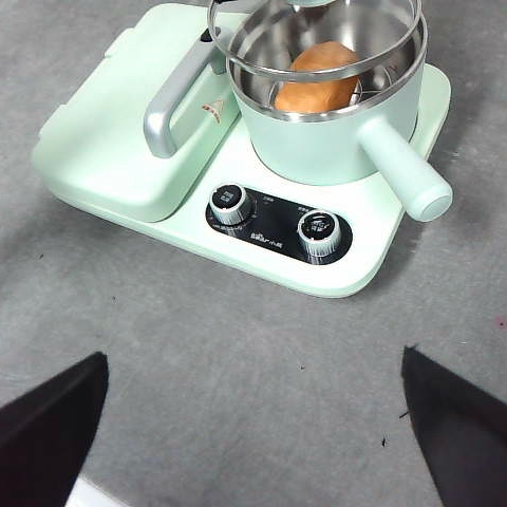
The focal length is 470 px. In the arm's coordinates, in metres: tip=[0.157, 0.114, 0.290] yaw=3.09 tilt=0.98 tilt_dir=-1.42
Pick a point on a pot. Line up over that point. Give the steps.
Pot: at (332, 144)
Where the gripper would land: (356, 497)
Error right in the picture ≈ 0.017 m (as if seen from straight overhead; perspective puts the point's pixel left of the landing spot)
Error up in the picture ≈ 0.227 m
Picture right, in the arm's axes = (cos(yaw), sin(yaw)) = (cos(3.09), sin(3.09)) = (-0.999, 0.052)
Picture up, in the arm's axes = (-sin(yaw), cos(yaw)) = (-0.052, -0.999)
Move = error right · picture right + error up · picture up = 0.017 · (-0.999, 0.052) + 0.227 · (-0.052, -0.999) = (-0.029, -0.226) m
New position = tip + move = (0.157, 0.114) + (-0.029, -0.226) = (0.128, -0.112) m
Distance to move = √((-0.029)² + (-0.226)²) = 0.228 m
Lined up already (within 0.02 m)? 0.228 ≥ 0.02, so no
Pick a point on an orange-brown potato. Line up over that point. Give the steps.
Orange-brown potato: at (314, 97)
Where the gripper would land: (356, 497)
Error right in the picture ≈ 0.009 m (as if seen from straight overhead; perspective puts the point's pixel left of the landing spot)
Error up in the picture ≈ 0.250 m
Picture right, in the arm's axes = (cos(yaw), sin(yaw)) = (cos(3.09), sin(3.09)) = (-0.999, 0.052)
Picture up, in the arm's axes = (-sin(yaw), cos(yaw)) = (-0.052, -0.999)
Move = error right · picture right + error up · picture up = 0.009 · (-0.999, 0.052) + 0.250 · (-0.052, -0.999) = (-0.022, -0.249) m
New position = tip + move = (0.157, 0.114) + (-0.022, -0.249) = (0.135, -0.135) m
Distance to move = √((-0.022)² + (-0.249)²) = 0.250 m
Lined up already (within 0.02 m)? 0.250 ≥ 0.02, so no
